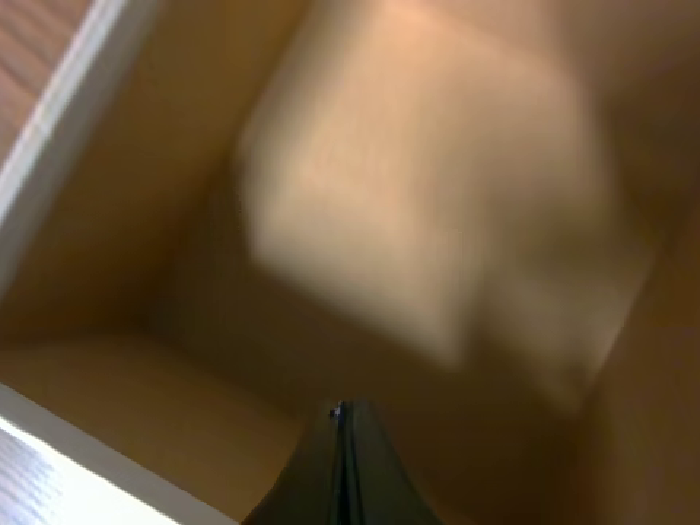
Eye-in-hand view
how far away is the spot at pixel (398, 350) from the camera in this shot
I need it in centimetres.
about 20.1 cm
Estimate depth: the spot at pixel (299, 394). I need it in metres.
about 0.201 m
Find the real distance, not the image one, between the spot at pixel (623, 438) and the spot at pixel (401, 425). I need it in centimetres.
about 8.1 cm
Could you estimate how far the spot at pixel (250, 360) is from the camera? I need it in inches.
about 8.0 in
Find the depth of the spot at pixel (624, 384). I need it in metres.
about 0.175 m
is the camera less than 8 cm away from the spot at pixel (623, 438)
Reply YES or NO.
NO
